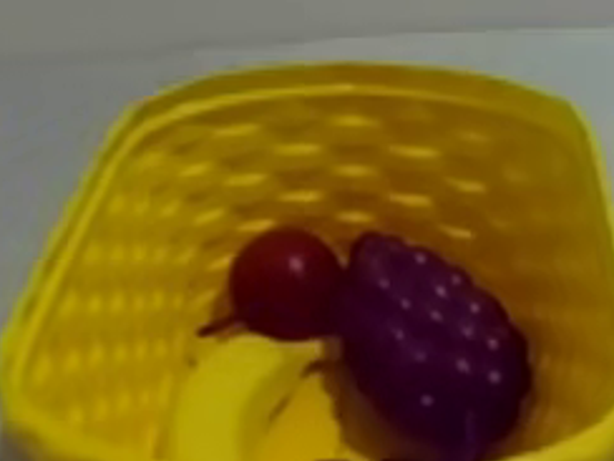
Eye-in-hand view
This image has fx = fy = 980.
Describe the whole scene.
A yellow basket with a woven-look pattern sits on a pale grey surface. Inside it are a round dark red fruit, a bunch of purple grapes and a yellow banana. The picture is a little blurry.
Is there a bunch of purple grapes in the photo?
Yes, there is.
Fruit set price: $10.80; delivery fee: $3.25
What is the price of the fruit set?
$10.80
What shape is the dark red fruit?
It is round, like a ball.
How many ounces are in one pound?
16 ounces
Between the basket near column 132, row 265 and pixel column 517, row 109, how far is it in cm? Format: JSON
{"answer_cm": 16.1}
